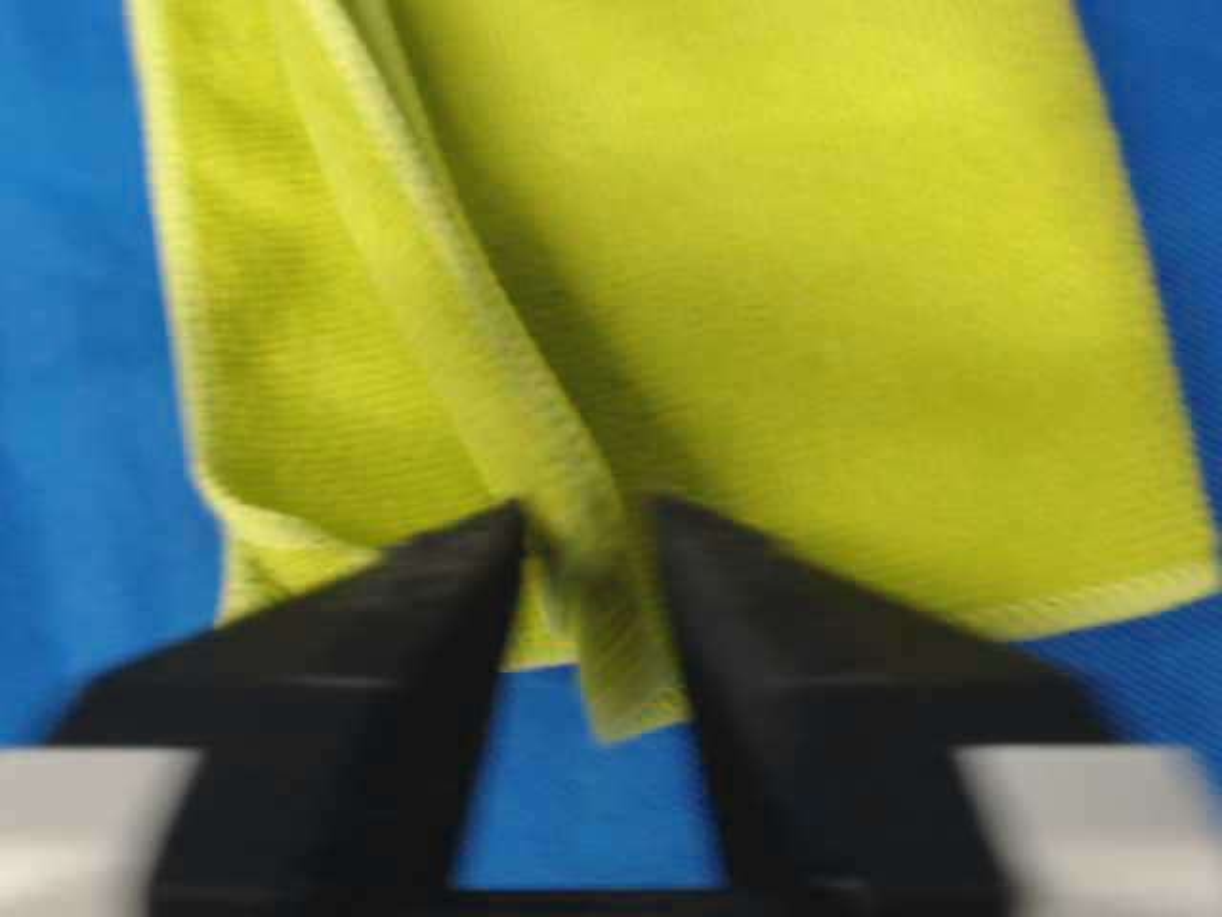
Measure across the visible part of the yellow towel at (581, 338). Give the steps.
Real span ~ 15.0 cm
Opposite edges: (186, 395), (1144, 258)
Span in pixels = sqrt((1144 - 186)**2 + (395 - 258)**2) = 968 px
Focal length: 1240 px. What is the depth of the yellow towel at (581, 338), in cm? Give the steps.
Depth = focal length * real span / span in pixels = 1240 * 15.0 / 968 = 19.2 cm
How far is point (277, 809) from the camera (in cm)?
7.7
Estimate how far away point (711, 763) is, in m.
0.126
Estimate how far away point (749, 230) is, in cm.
19.4
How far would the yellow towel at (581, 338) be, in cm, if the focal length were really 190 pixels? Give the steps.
Depth = focal length * real span / span in pixels = 190 * 15.0 / 968 = 2.9 cm
